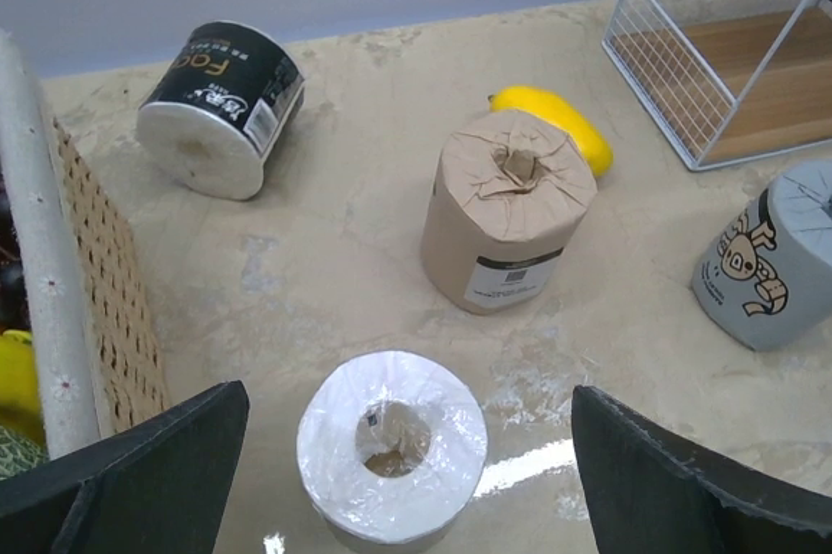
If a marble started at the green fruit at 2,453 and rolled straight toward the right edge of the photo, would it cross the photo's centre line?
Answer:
yes
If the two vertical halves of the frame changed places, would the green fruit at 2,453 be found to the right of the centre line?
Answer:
yes
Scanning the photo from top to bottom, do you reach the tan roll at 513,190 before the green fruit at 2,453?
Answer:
yes
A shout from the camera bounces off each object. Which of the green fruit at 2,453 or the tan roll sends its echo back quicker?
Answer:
the green fruit
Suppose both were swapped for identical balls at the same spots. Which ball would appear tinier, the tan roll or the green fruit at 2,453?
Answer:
the tan roll
